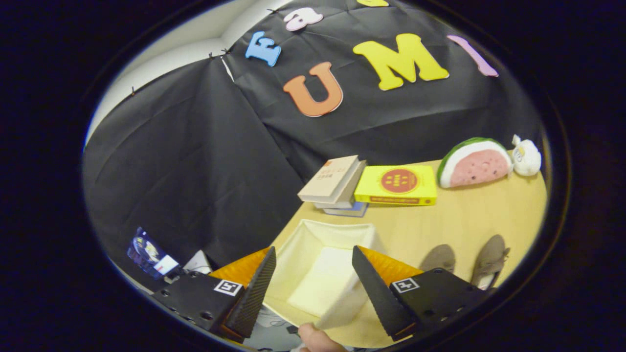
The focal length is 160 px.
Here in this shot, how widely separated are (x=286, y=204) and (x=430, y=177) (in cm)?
91.5

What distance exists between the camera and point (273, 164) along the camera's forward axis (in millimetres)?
1059

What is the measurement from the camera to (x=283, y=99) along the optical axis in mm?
844

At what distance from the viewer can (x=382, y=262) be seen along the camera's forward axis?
10.2 centimetres

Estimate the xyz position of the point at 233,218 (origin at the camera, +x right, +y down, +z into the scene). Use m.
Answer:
(-0.539, 0.292, 0.876)

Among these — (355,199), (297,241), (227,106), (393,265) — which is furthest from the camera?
(227,106)

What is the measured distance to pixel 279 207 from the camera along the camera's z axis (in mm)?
1061

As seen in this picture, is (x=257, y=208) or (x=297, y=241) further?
(x=257, y=208)

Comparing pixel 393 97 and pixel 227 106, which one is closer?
pixel 393 97

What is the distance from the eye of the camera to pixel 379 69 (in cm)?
49.3

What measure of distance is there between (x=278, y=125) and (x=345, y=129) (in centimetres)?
44.8

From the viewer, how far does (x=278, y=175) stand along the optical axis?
3.514 feet

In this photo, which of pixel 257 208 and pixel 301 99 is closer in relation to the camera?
pixel 301 99

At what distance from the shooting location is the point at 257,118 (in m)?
1.014

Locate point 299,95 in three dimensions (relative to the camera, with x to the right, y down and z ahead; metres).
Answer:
(-0.105, -0.547, 0.778)

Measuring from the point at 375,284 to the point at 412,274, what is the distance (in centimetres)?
2.8

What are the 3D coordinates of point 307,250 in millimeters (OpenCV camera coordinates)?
(-26, 212, 368)

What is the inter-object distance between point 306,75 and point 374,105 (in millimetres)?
415

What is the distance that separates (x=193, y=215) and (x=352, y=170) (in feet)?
3.159

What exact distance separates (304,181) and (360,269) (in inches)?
42.14

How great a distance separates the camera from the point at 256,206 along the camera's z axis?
38.26 inches

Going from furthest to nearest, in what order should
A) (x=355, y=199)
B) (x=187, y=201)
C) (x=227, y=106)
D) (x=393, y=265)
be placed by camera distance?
(x=227, y=106)
(x=187, y=201)
(x=355, y=199)
(x=393, y=265)

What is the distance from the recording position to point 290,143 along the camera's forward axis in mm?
1030
